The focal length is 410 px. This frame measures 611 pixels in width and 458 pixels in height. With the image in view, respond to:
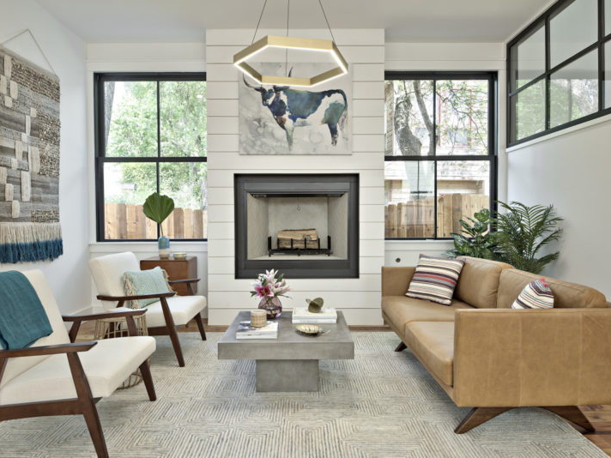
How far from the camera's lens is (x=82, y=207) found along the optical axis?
445cm

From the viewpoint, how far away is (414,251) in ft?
15.2

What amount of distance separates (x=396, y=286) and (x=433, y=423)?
1.49 m

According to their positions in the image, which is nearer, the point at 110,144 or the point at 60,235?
the point at 60,235

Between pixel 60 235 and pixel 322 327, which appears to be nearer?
pixel 322 327

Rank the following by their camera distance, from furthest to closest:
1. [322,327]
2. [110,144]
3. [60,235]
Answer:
1. [110,144]
2. [60,235]
3. [322,327]

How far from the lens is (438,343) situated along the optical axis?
2280 millimetres

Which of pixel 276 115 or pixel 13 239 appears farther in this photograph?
pixel 276 115

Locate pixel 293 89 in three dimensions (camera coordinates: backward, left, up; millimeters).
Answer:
(-4143, 120, 1419)

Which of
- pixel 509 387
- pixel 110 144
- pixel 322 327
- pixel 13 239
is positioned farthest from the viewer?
pixel 110 144

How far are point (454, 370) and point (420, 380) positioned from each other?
831mm

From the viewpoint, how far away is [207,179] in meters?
4.39

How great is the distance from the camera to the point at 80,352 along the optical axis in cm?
215

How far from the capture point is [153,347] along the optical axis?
91.9 inches

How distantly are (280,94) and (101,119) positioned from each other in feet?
7.07

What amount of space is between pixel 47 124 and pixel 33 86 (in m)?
0.35

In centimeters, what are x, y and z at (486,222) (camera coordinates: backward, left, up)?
(-409, -180, 6)

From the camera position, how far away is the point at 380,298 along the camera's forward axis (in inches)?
168

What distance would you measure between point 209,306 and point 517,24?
423 cm

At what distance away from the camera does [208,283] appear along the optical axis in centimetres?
417

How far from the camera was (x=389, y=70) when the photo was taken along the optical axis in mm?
4602

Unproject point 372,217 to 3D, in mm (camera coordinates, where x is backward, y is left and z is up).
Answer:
(-4236, -687, 120)

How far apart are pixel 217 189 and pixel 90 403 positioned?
267 cm
